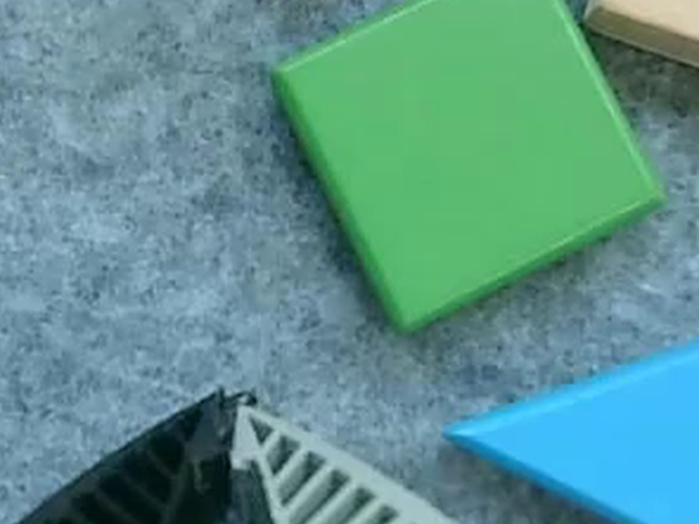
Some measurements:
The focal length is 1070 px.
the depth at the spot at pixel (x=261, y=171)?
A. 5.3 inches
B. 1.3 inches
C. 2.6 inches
A
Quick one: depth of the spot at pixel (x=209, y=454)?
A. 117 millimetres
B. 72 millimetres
A
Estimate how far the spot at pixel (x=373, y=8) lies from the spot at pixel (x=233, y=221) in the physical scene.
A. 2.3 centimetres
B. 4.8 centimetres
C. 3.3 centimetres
C
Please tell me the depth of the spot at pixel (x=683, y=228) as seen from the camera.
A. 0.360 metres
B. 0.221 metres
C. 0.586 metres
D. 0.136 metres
D
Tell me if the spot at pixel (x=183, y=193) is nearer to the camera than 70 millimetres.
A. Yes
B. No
B
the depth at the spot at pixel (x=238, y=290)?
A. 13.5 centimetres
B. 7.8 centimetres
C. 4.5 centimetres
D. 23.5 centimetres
A
